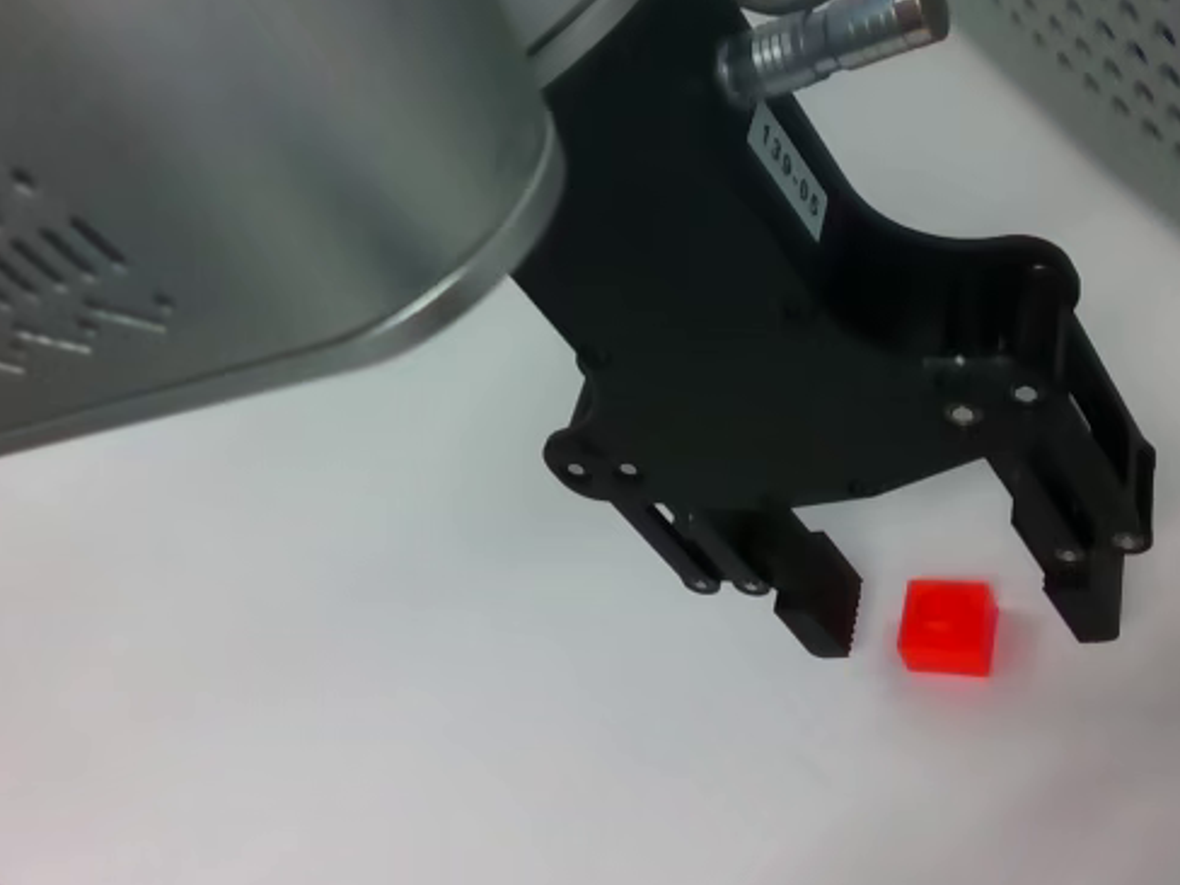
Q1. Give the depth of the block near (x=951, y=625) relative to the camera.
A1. 278 millimetres

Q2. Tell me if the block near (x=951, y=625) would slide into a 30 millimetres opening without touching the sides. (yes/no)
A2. yes

